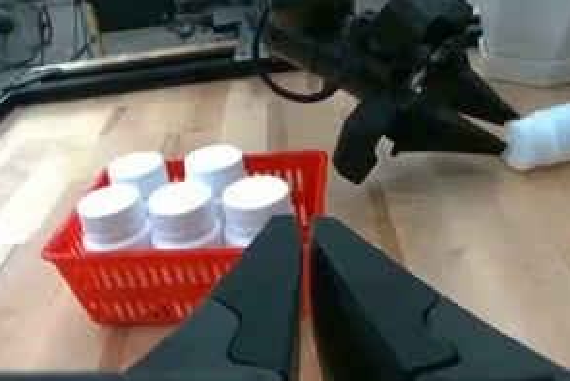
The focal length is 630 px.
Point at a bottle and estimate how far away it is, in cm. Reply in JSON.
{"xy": [188, 227], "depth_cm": 32.5}
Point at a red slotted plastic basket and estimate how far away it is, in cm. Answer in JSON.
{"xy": [136, 289], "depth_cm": 33.5}
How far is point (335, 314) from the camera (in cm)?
8.2
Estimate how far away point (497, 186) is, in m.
0.424
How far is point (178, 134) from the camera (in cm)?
57.6
